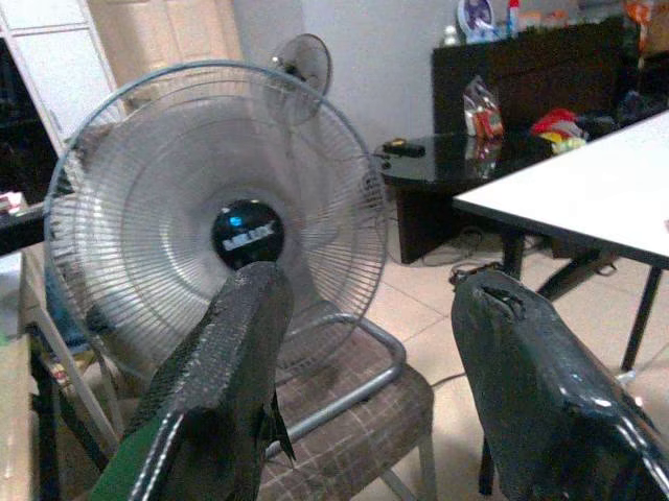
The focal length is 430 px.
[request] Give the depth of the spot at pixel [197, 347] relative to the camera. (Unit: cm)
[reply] 7
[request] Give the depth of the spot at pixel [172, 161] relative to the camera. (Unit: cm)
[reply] 48
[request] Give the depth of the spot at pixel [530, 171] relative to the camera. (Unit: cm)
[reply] 73
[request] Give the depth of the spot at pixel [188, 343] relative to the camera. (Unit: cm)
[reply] 7
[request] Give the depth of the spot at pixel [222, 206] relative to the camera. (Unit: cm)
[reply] 50
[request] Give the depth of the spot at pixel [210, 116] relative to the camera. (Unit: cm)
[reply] 48
